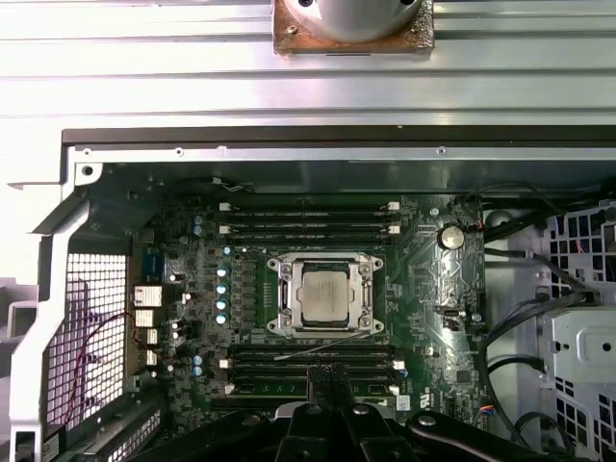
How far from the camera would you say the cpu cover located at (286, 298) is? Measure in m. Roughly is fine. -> 0.34m
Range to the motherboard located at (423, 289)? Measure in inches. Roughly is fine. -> 13in
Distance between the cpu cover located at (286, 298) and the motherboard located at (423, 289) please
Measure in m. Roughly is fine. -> 0.12m
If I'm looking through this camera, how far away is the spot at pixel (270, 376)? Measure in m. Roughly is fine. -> 0.33m
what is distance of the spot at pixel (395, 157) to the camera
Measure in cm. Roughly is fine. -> 20cm
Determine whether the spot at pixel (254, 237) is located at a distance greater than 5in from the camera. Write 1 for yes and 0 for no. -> 1
